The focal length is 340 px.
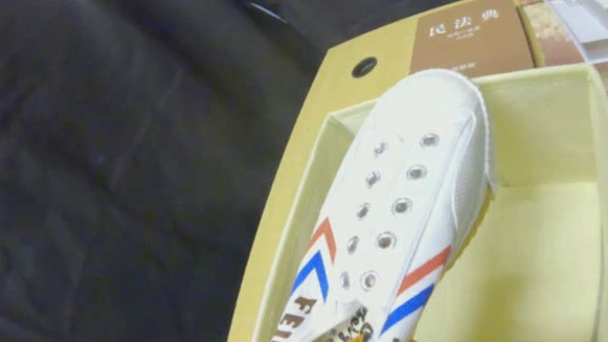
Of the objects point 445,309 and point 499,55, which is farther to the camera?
point 499,55

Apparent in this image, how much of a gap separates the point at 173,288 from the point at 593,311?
28.20 inches

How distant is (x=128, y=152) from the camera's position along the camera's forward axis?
667 millimetres

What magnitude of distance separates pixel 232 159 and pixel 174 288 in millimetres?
357

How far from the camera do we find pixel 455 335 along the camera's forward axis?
0.764 feet

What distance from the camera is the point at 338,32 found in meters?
0.899

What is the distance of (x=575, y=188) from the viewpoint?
0.228 metres

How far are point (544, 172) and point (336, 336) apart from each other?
8.88 inches

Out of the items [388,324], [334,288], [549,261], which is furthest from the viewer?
[549,261]

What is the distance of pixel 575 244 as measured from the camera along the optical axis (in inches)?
8.13

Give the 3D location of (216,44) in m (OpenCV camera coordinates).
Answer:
(-0.238, -0.366, 0.801)

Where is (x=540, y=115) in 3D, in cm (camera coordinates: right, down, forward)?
(14.4, -4.5, 17.6)

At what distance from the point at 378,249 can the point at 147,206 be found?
65.5cm

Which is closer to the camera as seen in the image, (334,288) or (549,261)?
(334,288)

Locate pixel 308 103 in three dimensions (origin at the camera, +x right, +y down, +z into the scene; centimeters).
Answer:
(0.4, -17.0, 73.8)

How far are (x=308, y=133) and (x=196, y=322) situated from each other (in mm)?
514

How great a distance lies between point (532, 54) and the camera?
0.325 meters

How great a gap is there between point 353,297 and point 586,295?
20.6 cm

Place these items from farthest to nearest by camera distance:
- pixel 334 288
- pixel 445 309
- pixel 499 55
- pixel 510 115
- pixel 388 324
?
pixel 499 55, pixel 445 309, pixel 510 115, pixel 334 288, pixel 388 324

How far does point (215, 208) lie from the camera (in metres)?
0.760

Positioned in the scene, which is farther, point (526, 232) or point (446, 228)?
point (526, 232)

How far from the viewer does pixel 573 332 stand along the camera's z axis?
17.0cm

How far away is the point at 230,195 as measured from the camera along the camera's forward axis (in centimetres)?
78.7
